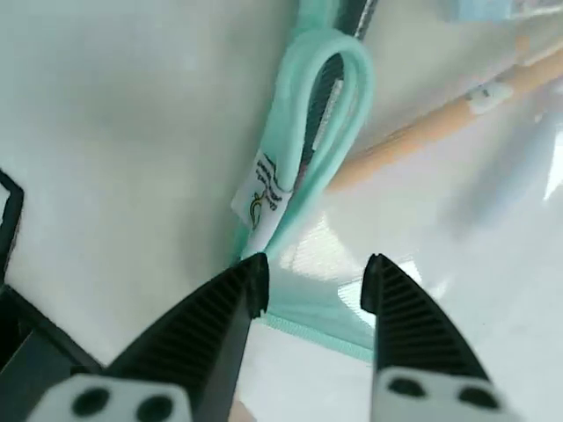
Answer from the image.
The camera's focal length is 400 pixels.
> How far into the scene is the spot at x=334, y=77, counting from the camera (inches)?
6.2 inches
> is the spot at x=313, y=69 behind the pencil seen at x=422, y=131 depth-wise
no
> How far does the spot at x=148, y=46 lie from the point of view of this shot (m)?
0.160 metres
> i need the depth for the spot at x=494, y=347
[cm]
23.6 centimetres
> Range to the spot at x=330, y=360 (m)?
0.241 metres
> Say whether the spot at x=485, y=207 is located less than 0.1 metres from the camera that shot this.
no
